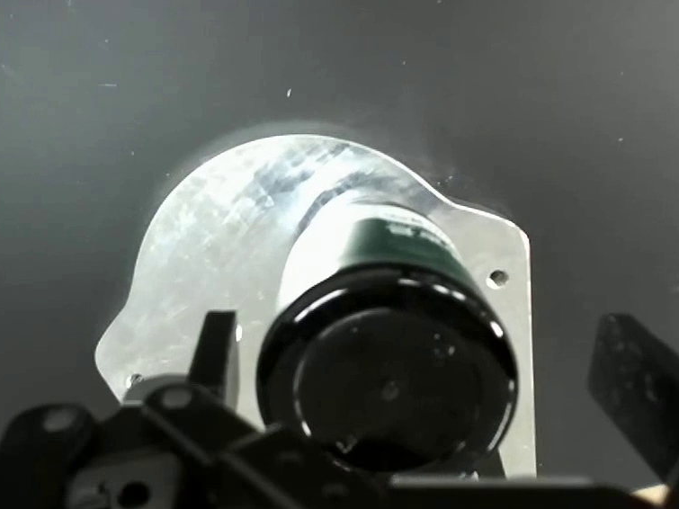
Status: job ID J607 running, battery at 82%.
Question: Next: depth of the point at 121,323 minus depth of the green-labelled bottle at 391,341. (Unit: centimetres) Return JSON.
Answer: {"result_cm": 12.4}

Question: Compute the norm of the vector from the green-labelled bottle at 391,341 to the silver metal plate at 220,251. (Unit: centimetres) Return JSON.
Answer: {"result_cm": 13.3}

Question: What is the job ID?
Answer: J607

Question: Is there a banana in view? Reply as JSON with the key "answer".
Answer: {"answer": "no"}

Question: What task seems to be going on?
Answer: The gripper seems to be picking up or placing a container with a black lid.

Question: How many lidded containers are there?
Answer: There is one lidded container.

